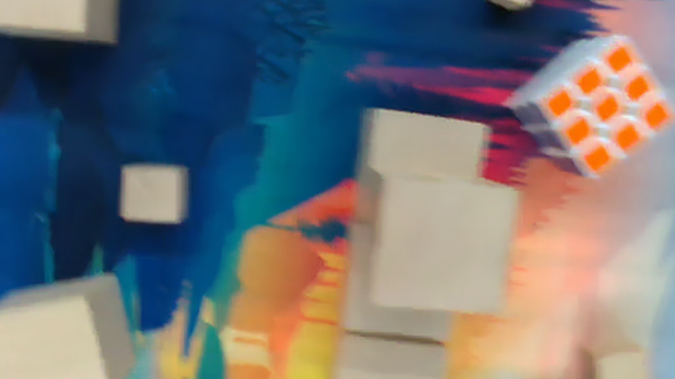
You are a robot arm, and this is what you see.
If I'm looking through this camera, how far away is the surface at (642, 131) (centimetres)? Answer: Around 36.6 centimetres.
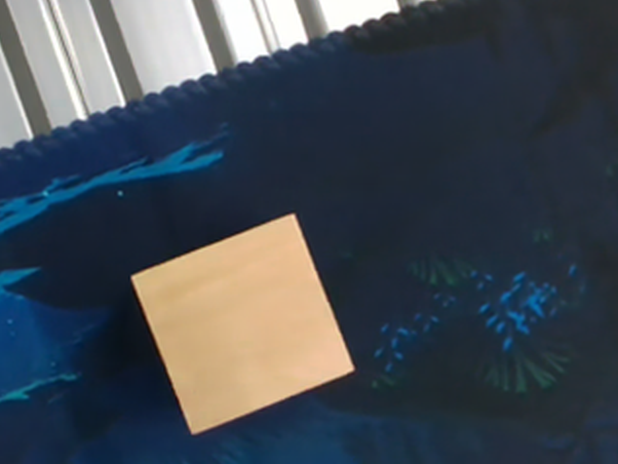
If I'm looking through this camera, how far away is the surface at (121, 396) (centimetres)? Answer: Around 35.3 centimetres.
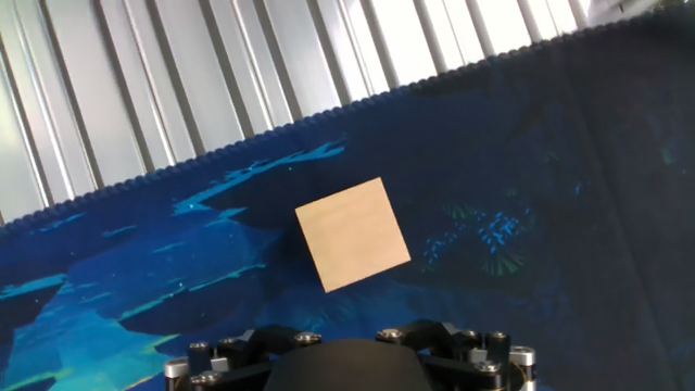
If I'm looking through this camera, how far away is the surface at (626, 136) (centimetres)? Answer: Around 39.5 centimetres.
